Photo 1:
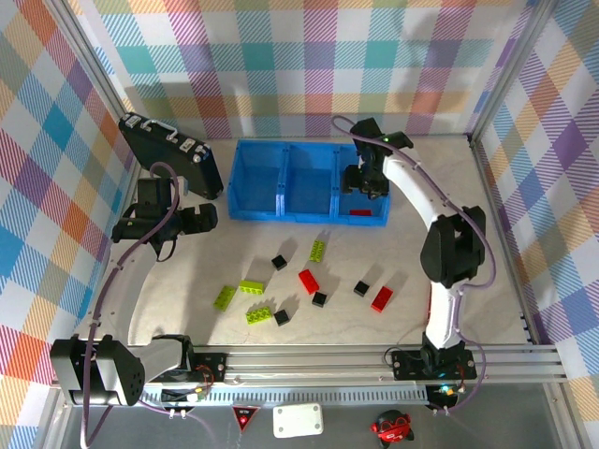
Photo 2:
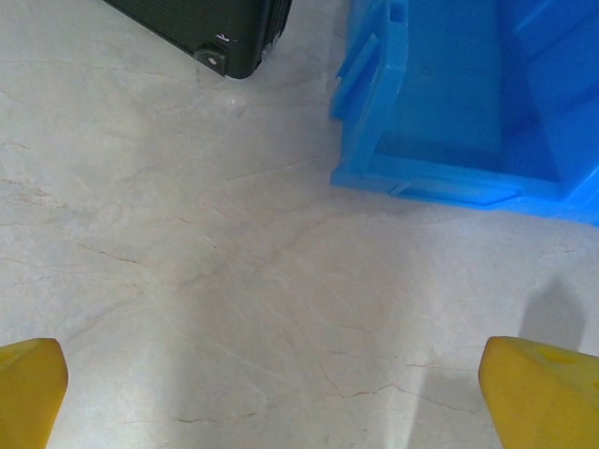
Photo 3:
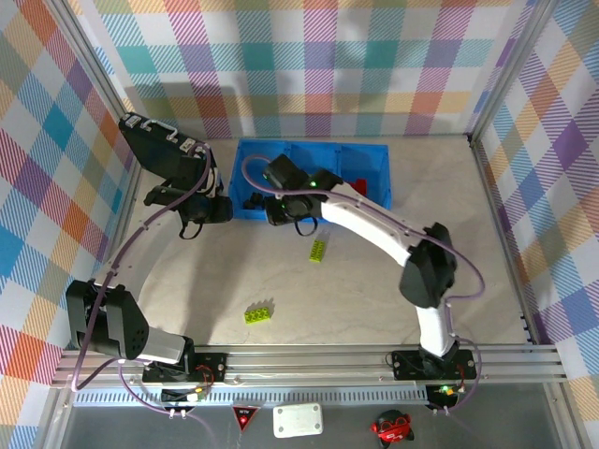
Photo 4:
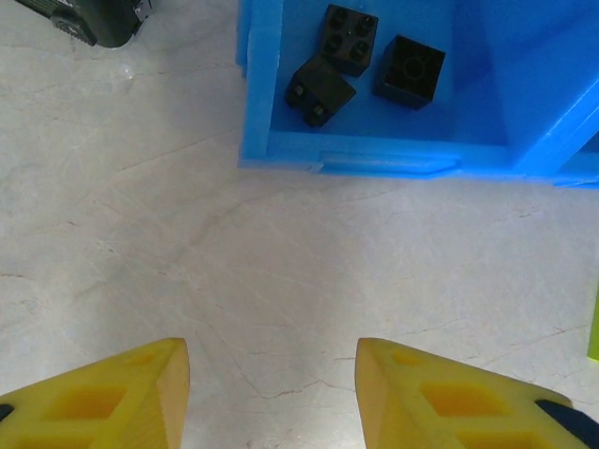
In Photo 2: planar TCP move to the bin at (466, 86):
right: 0.158 m and up: 0.012 m
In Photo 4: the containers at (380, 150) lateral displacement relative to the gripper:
right: 0.056 m
